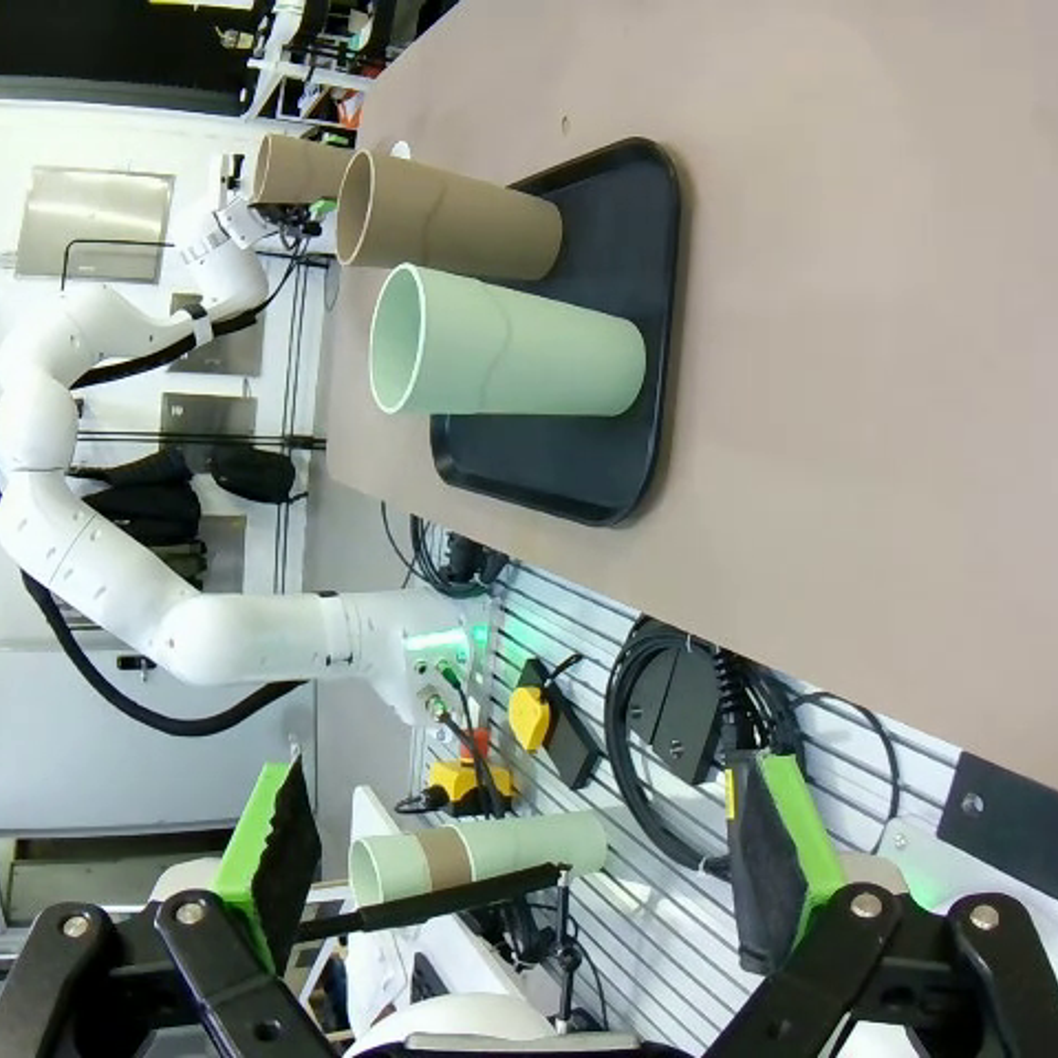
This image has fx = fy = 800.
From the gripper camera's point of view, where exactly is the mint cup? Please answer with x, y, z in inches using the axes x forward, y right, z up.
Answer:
(17.3, 0.0, 4.7)
